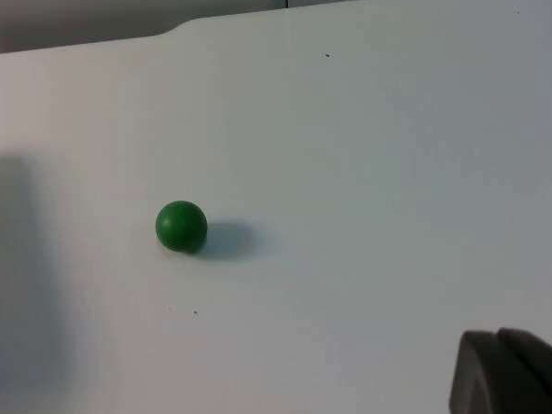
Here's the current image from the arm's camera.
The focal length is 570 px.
What is the distance between the camera and the ball @ [181, 227], in cm? Just the number.
Answer: 45.4
Looking at this photo, what's the depth of point [77, 405], in cm? Just the number.
Answer: 40.0
Estimate depth: point [500, 213]. I need it in cm. Just the number.
Answer: 49.6
Where along the depth axis is point [513, 179], counting from the camera, in cm? Just the number.
Answer: 52.2
Estimate, in the real 3D scene, the distance from point [500, 213] to the ball @ [181, 227]. I need it in cm. Just the number.
Answer: 27.4
If you measured straight from point [95, 180] to point [513, 179] with a ruler, what would you get, in cm? Just the number.
Answer: 39.1
